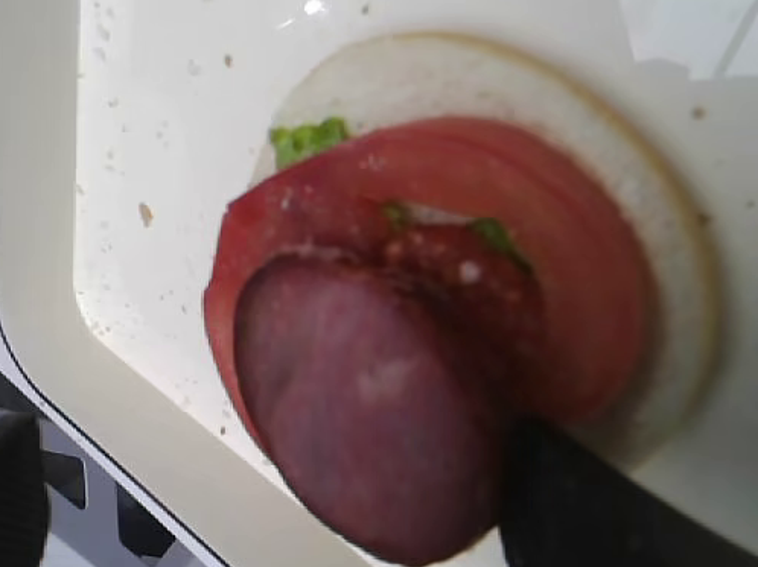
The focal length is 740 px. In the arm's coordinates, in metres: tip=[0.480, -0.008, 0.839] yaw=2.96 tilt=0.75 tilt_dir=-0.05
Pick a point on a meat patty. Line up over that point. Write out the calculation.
Meat patty: at (370, 412)
Where the gripper would land: (313, 443)
Gap right in the picture: about 0.009 m
Gap up in the picture: about 0.011 m
Picture right, in the arm's axes = (cos(yaw), sin(yaw)) = (cos(2.96), sin(2.96)) = (-0.984, 0.181)
Picture up, in the arm's axes = (-sin(yaw), cos(yaw)) = (-0.181, -0.984)
Move = gap right * picture right + gap up * picture up = 0.009 * (-0.984, 0.181) + 0.011 * (-0.181, -0.984) = (-0.011, -0.009) m
New position = tip + move = (0.480, -0.008) + (-0.011, -0.009) = (0.469, -0.017) m
Distance to move = sqrt((-0.011)^2 + (-0.009)^2) = 0.014 m
Lined up before moving (within 0.02 m)? 0.014 < 0.02, so yes
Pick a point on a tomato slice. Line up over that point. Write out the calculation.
Tomato slice: at (591, 237)
Where the gripper would land: (313, 443)
Gap right in the picture: about 0.028 m
Gap up in the picture: about 0.039 m
Picture right, in the arm's axes = (cos(yaw), sin(yaw)) = (cos(2.96), sin(2.96)) = (-0.984, 0.181)
Picture up, in the arm's axes = (-sin(yaw), cos(yaw)) = (-0.181, -0.984)
Move = gap right * picture right + gap up * picture up = 0.028 * (-0.984, 0.181) + 0.039 * (-0.181, -0.984) = (-0.035, -0.033) m
New position = tip + move = (0.480, -0.008) + (-0.035, -0.033) = (0.445, -0.041) m
Distance to move = sqrt((-0.035)^2 + (-0.033)^2) = 0.048 m
Lined up before moving (within 0.02 m)? 0.048 >= 0.02, so no
